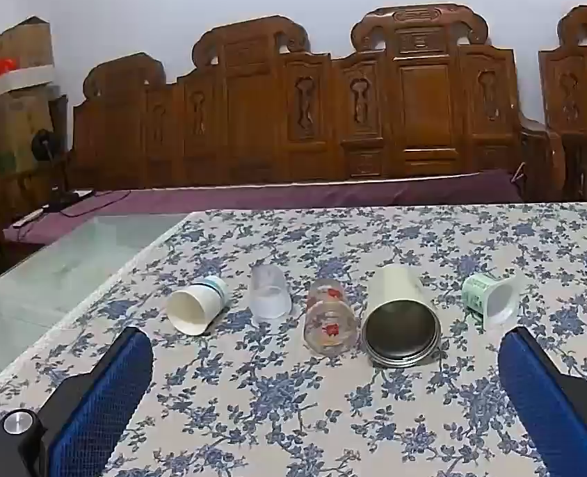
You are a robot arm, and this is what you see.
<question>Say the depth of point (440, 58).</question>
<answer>The image puts point (440, 58) at a depth of 142 centimetres.</answer>
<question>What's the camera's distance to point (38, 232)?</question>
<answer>Point (38, 232) is at a depth of 150 centimetres.</answer>
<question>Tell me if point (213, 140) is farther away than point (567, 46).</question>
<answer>Yes</answer>
